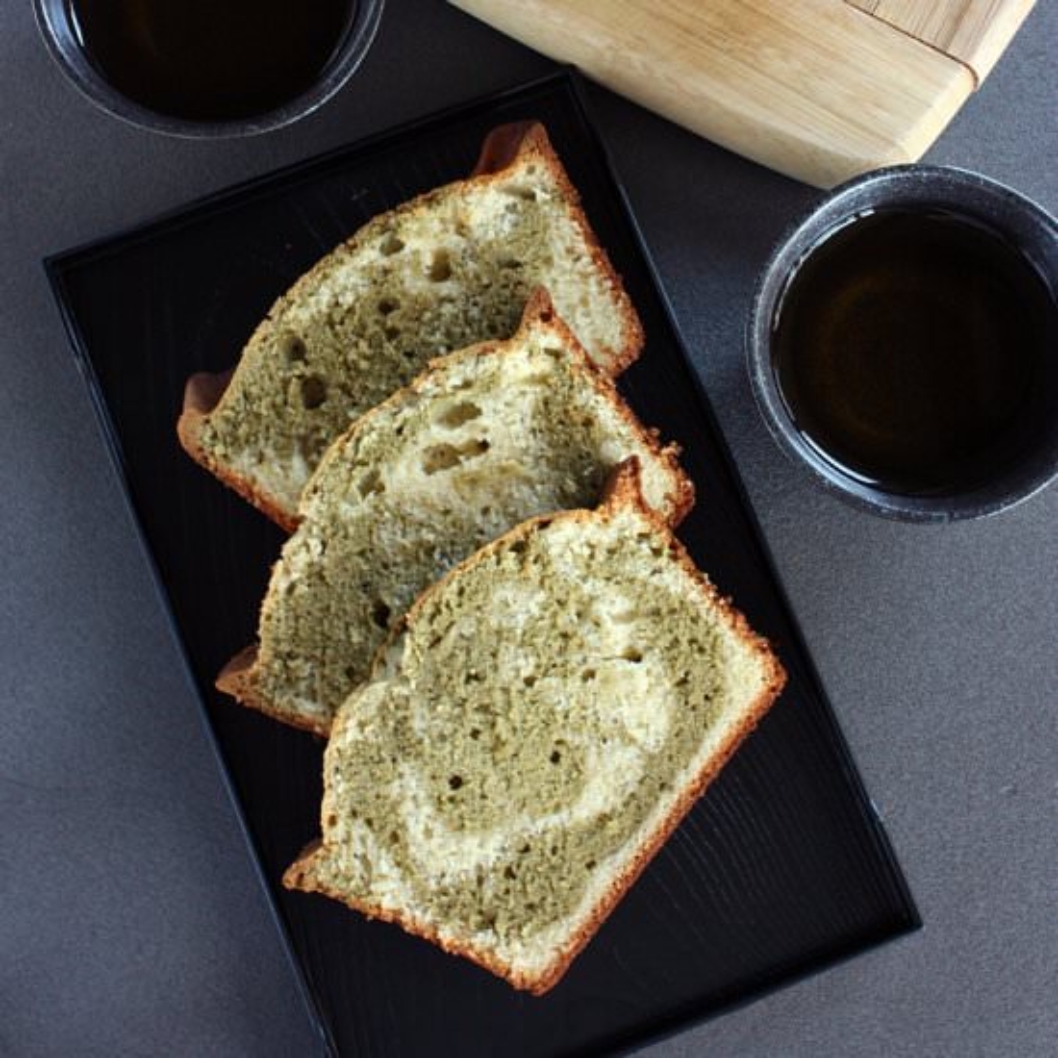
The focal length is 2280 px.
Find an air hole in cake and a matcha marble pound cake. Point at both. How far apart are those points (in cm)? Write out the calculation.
Air hole in cake: pixel (453, 454), depth ≈ 44.5 cm
Matcha marble pound cake: pixel (535, 737), depth ≈ 44.7 cm
Difference in the image plane ≈ 5.8 cm
Depth difference = 44.7 - 44.5 = 0.2 cm
Total distance = sqrt(difference in the image plane^2 + depth difference^2) = sqrt(5.8^2 + 0.2^2) = 5.8 cm
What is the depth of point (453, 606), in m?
0.44
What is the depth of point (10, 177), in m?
0.48
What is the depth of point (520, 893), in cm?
45.8
